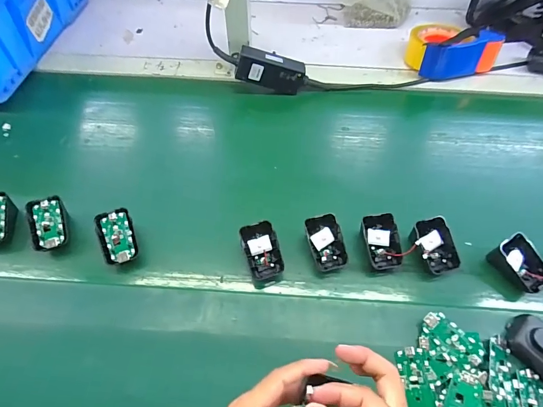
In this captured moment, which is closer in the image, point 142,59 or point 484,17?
point 142,59

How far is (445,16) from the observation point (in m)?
0.795

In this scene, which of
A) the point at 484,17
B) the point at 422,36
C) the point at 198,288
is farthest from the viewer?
the point at 484,17

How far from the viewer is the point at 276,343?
1.342 feet

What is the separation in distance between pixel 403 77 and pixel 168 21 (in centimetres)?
51.4

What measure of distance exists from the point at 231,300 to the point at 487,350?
0.289 meters

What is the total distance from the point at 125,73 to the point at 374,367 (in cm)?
64.6

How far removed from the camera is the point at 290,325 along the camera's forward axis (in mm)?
415

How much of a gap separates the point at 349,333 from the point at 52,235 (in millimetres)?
394

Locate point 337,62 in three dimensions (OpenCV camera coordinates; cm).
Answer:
(13.4, -28.7, 71.5)

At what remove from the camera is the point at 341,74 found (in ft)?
2.205

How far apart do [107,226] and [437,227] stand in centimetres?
42.6

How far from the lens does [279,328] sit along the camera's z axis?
0.414 m

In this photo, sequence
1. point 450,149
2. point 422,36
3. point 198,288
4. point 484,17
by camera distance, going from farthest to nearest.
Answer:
point 484,17 → point 422,36 → point 450,149 → point 198,288

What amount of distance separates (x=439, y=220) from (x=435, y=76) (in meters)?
0.349

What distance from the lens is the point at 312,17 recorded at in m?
0.776

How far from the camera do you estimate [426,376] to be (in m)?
0.375

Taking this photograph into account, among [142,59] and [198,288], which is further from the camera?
[142,59]

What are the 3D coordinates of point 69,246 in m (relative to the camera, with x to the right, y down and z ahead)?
(-0.272, 0.058, 0.474)

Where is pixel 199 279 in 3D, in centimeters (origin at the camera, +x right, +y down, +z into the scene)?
(-9.2, 9.7, 45.0)

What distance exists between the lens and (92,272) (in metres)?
0.452

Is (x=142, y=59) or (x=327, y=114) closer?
(x=327, y=114)

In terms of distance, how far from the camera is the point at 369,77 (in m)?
0.661
